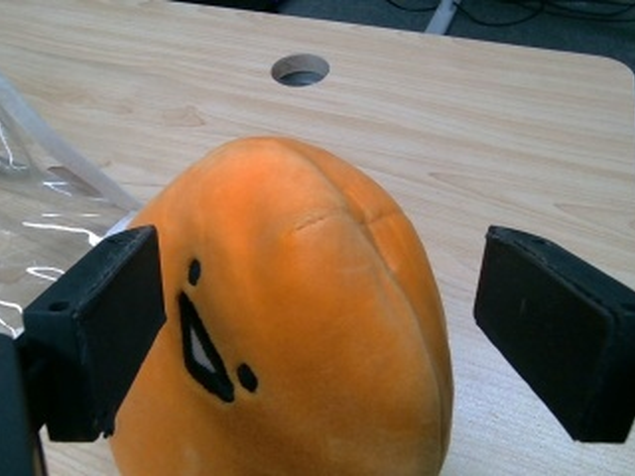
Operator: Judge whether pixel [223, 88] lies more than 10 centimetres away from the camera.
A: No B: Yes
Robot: B
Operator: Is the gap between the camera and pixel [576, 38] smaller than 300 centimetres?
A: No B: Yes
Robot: B
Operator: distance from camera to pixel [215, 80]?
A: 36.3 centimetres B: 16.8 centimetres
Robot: A
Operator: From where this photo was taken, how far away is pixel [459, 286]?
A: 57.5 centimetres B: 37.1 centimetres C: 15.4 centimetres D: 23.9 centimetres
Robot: D
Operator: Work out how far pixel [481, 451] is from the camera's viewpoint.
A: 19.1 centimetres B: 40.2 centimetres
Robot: A
